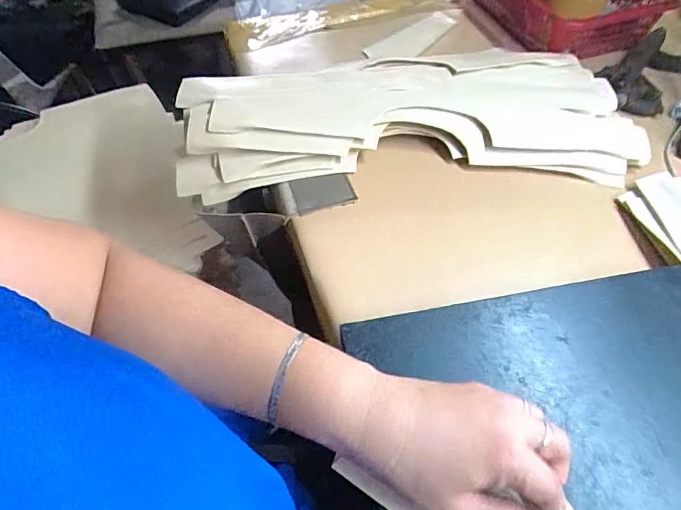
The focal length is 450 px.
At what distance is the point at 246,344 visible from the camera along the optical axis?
274mm

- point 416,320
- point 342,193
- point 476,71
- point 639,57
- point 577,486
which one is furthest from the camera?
point 639,57

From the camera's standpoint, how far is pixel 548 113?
1.629 ft

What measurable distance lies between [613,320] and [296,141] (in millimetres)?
325

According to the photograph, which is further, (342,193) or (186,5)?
(186,5)

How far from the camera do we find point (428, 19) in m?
0.670

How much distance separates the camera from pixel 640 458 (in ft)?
0.970

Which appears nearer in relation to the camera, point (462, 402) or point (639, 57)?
point (462, 402)

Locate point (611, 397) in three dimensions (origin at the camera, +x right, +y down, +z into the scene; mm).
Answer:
(190, 100, 318)

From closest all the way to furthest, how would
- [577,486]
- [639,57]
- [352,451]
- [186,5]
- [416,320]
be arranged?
[352,451]
[577,486]
[416,320]
[639,57]
[186,5]

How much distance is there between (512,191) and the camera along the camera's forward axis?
0.465m

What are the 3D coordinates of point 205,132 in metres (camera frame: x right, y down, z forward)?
(-0.136, -0.123, 0.455)

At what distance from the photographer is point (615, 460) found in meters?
0.296

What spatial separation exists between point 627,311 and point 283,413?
10.96 inches

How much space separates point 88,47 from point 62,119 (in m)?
0.778

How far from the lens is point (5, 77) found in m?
1.045

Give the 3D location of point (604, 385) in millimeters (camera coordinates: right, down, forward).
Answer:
(188, 93, 323)

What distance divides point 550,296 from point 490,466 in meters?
0.176

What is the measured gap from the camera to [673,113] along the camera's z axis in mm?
533

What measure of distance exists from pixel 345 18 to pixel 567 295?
1.691ft

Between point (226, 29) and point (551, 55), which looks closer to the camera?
point (551, 55)

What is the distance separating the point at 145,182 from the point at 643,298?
24.43 inches

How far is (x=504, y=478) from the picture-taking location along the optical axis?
0.771 feet
